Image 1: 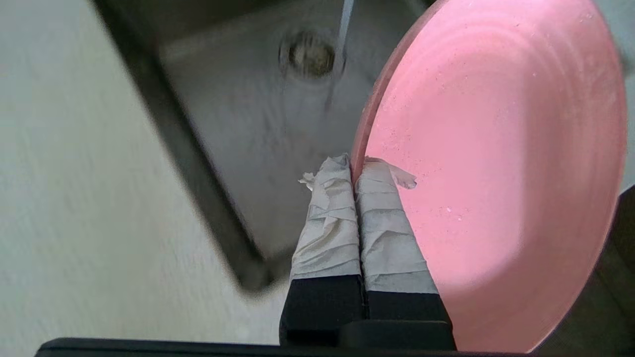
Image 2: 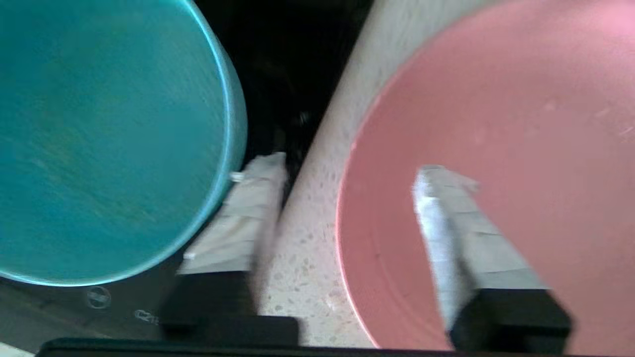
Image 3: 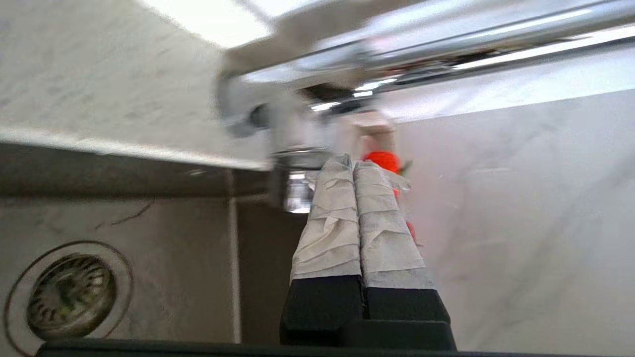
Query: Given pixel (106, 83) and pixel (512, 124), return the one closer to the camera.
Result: pixel (106, 83)
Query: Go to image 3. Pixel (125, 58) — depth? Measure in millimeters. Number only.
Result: 171
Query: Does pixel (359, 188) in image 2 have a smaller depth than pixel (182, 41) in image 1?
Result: Yes
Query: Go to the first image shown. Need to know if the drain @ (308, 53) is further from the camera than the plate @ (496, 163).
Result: Yes
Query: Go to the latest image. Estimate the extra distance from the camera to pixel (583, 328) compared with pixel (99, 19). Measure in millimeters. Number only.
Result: 306
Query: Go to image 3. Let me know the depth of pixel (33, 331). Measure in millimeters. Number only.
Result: 308
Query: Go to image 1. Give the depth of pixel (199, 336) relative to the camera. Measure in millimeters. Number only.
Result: 255
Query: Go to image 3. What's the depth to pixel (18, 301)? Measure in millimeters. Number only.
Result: 296
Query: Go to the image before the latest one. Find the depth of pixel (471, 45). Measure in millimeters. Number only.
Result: 152
